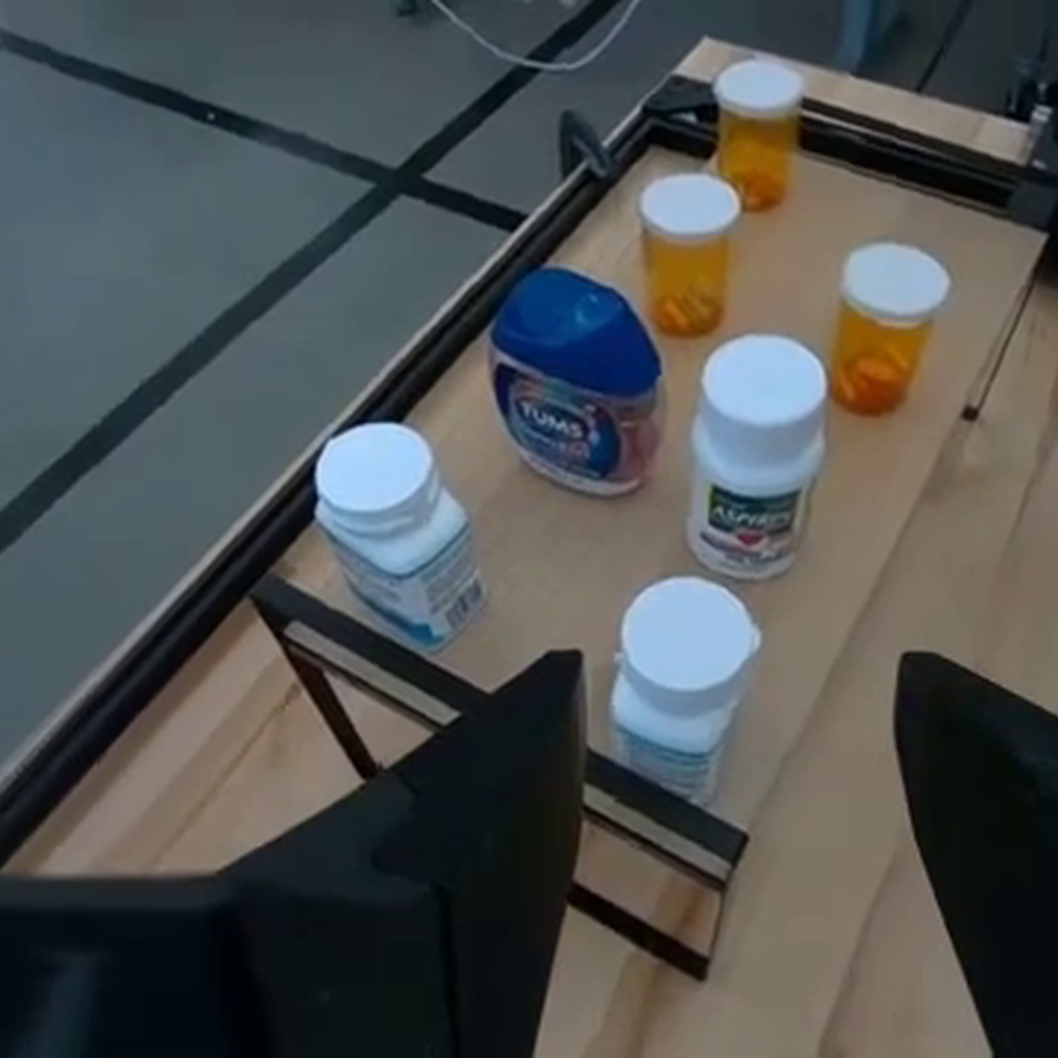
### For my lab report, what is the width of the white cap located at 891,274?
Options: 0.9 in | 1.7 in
1.7 in

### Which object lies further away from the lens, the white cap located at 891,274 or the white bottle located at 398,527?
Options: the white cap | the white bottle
the white cap

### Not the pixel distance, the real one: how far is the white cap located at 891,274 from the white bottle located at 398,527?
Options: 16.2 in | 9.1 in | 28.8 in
9.1 in

